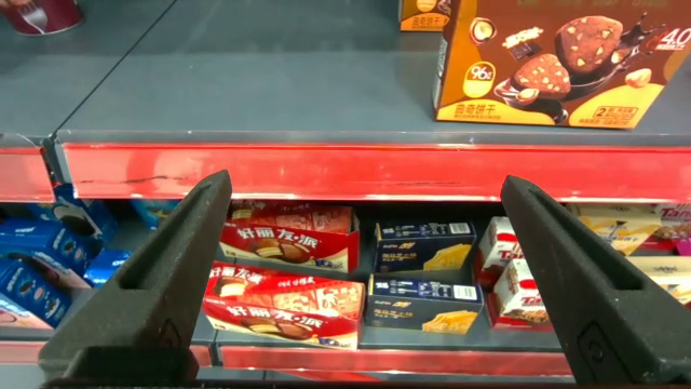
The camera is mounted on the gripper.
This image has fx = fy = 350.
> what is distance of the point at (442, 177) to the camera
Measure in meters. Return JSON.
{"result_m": 0.253}
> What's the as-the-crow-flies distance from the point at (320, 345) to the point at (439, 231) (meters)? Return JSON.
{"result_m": 0.264}
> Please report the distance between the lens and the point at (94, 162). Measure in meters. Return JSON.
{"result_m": 0.256}
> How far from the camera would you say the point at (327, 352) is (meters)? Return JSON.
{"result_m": 0.545}
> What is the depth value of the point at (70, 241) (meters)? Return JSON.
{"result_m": 0.575}
